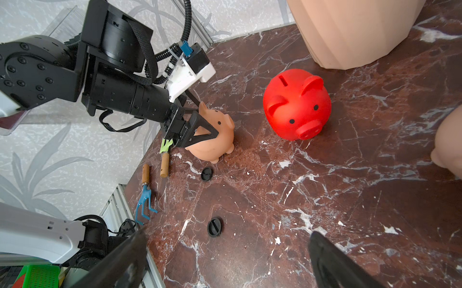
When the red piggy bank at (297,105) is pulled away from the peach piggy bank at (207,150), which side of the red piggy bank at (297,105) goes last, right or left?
left
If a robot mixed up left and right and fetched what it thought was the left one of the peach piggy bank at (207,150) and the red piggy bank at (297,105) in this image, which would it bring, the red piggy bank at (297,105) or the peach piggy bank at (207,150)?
the red piggy bank
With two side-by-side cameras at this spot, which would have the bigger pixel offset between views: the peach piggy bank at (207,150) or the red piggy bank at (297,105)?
the red piggy bank
